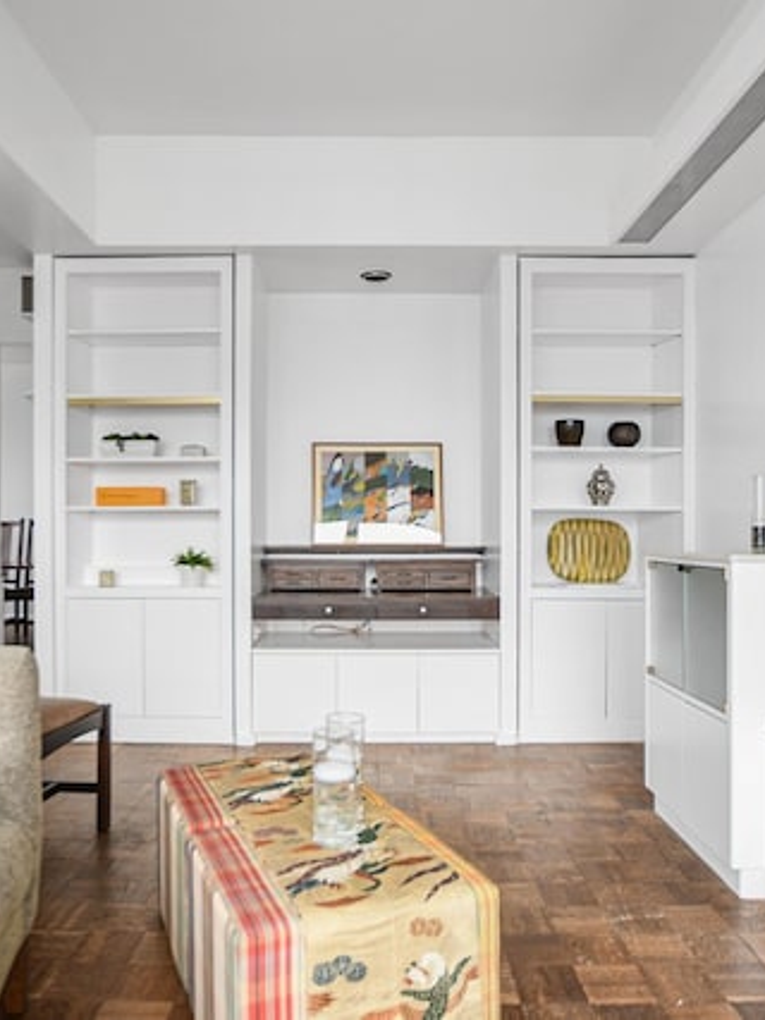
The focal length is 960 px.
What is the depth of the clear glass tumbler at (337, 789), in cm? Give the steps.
Edges: (337, 712), (337, 849)
Actual span ≈ 29.2 cm
Apparent span = 849 - 712 = 137 px
Distance from the camera = focal length * actual span / apparent span = 960 * 29.2 / 137 = 204.6 cm
